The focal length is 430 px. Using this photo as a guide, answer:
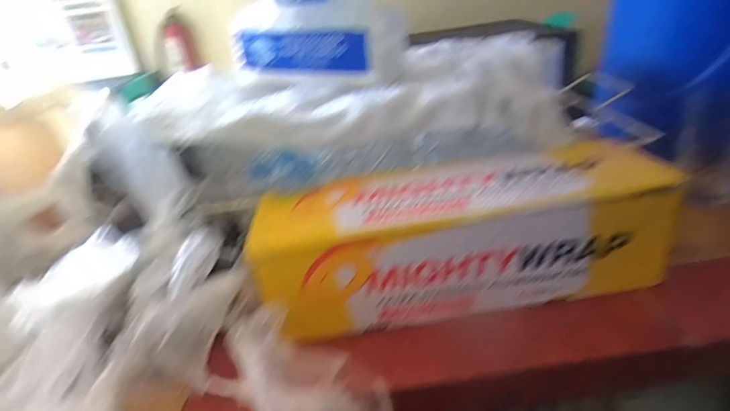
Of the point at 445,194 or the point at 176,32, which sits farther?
the point at 176,32

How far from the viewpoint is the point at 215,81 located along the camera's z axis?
1.880 feet

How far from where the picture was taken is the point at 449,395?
1.159 ft

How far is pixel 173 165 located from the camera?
0.41 meters

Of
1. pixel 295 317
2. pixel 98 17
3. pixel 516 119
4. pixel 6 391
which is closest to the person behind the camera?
pixel 6 391

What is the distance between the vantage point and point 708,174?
19.89 inches

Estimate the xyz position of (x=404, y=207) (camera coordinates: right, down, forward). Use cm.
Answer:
(3.4, 0.1, 36.1)

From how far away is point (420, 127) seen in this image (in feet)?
1.47

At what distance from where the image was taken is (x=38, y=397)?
11.10 inches

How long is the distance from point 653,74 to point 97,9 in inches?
105.12

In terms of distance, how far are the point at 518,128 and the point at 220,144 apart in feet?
0.97

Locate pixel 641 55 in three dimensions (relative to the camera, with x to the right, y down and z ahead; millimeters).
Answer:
(417, -226, 647)

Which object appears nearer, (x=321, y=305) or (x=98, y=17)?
(x=321, y=305)

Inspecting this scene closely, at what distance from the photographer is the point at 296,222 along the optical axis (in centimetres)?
36.8

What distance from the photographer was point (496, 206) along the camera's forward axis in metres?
0.35

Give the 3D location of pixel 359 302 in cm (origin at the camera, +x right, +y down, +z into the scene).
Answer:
(-0.5, 8.5, 37.4)

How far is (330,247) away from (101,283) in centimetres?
15.9

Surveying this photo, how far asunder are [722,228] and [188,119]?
0.56 m

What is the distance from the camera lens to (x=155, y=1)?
235.6cm

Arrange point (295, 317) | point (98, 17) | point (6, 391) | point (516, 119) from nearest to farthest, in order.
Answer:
1. point (6, 391)
2. point (295, 317)
3. point (516, 119)
4. point (98, 17)

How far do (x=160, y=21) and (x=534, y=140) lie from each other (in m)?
2.57

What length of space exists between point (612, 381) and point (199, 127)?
1.443 ft
